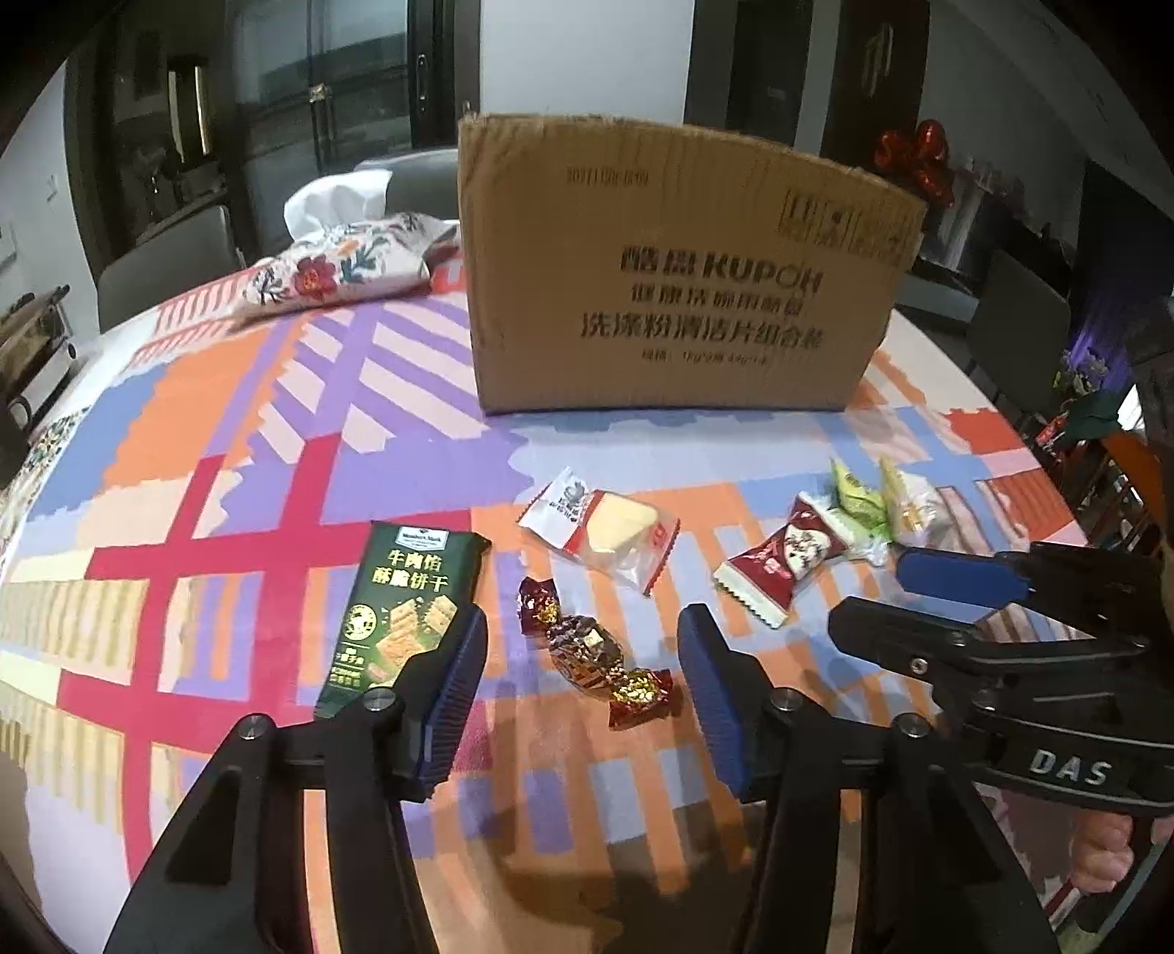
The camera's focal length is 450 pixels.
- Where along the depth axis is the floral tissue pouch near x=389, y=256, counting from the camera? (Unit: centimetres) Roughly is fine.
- 31 centimetres
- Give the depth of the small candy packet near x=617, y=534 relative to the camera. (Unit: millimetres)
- 181 millimetres
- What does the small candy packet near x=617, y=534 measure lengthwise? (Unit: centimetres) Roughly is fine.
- 6 centimetres
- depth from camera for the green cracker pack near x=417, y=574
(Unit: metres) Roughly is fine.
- 0.16 metres
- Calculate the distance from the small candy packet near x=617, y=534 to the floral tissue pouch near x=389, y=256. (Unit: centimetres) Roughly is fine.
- 30 centimetres
